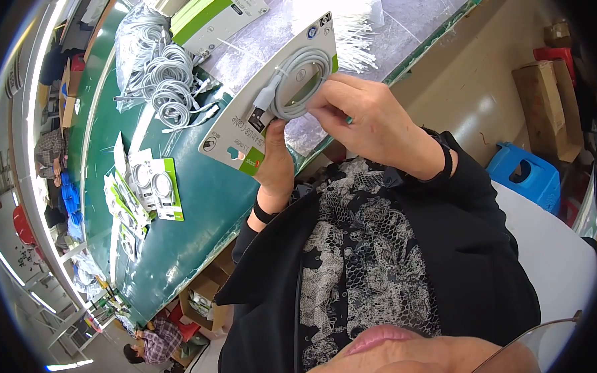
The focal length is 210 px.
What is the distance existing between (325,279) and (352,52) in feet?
1.173

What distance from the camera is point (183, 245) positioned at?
1.754 feet

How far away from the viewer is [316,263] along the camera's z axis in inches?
9.13

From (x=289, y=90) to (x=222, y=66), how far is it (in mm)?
272

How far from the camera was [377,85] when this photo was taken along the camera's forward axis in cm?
15.8

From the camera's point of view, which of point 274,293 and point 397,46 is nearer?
point 274,293

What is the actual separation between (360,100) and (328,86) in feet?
0.105

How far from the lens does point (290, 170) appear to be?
25.6 cm

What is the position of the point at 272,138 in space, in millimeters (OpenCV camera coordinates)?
(-28, -51, 216)

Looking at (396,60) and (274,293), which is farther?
(396,60)

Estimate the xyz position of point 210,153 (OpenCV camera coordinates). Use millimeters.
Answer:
(-74, -28, 159)

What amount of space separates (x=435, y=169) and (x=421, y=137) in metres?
0.041

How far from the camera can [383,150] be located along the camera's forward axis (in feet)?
0.577

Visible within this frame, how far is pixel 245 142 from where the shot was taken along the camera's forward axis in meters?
0.195

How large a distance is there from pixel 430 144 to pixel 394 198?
0.088 metres

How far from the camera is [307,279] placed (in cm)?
21.9

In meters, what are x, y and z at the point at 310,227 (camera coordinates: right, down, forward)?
(0.017, 0.059, 0.295)

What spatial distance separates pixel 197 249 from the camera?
1.724 feet

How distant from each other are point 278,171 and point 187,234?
17.06 inches

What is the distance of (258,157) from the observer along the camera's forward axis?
23.1cm
